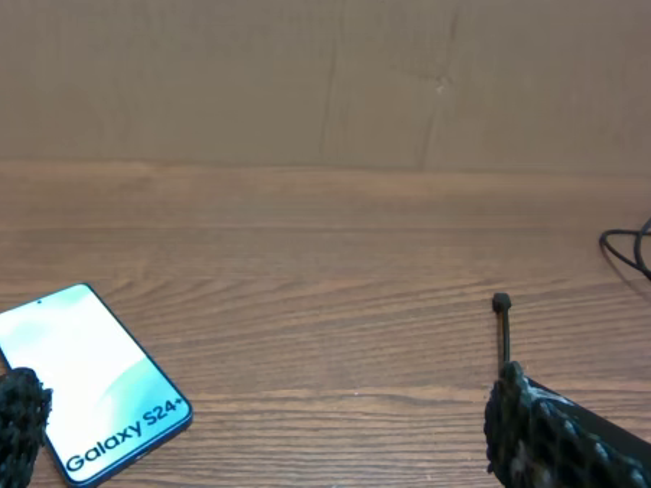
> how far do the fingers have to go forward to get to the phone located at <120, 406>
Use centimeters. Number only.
13.2
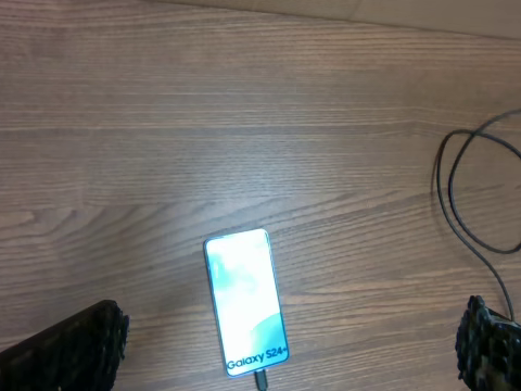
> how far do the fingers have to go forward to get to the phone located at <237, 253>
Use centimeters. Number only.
27.2
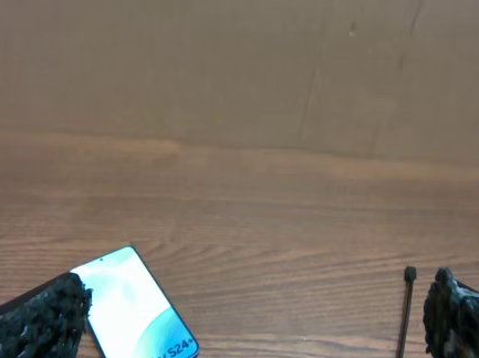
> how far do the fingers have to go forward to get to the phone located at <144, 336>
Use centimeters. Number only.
16.1
